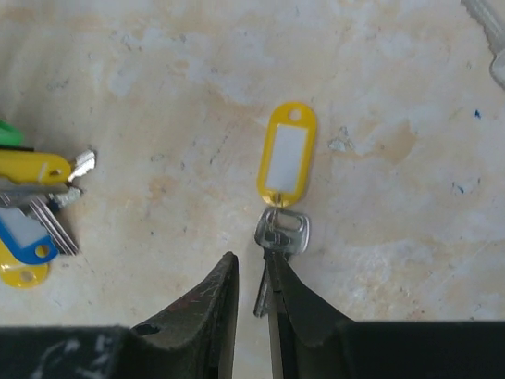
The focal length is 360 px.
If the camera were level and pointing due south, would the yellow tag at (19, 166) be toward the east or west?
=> east
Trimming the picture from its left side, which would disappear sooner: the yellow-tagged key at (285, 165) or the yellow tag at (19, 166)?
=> the yellow tag
